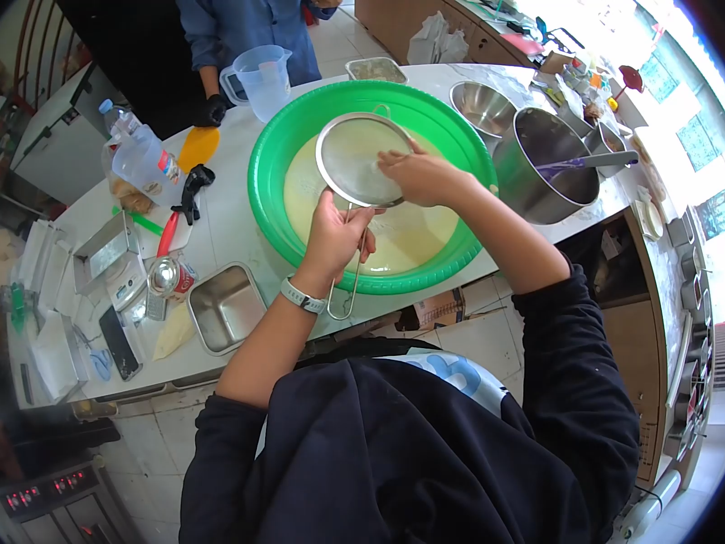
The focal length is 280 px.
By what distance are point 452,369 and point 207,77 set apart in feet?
2.65

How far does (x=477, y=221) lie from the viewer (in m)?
0.29

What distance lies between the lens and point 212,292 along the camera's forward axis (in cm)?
44.2

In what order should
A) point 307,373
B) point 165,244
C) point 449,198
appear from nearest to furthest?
point 307,373 < point 449,198 < point 165,244

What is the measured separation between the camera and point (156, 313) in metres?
0.45

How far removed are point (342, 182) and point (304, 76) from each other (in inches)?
21.47

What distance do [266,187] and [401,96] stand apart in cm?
29.7

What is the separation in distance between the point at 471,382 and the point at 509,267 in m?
0.14

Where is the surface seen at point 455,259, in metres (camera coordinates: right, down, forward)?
(0.126, -0.017, 0.365)

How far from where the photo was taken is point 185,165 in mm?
510

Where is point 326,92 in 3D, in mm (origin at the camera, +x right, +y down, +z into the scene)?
(-56, -317, 417)

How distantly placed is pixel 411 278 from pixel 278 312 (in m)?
0.17

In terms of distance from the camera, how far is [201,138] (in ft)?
1.75

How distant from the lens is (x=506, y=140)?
15.93 inches

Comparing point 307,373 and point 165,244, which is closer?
point 307,373

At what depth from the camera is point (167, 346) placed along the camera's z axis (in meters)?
0.42

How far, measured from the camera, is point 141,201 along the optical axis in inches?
18.01

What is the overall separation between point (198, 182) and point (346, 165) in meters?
0.33

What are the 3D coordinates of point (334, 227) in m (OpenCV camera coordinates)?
(-0.031, -0.049, 0.307)

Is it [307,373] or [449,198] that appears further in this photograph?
[449,198]

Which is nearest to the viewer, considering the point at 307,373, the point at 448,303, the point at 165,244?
the point at 307,373

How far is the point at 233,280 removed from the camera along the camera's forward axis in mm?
452

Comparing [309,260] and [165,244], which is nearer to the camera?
[309,260]
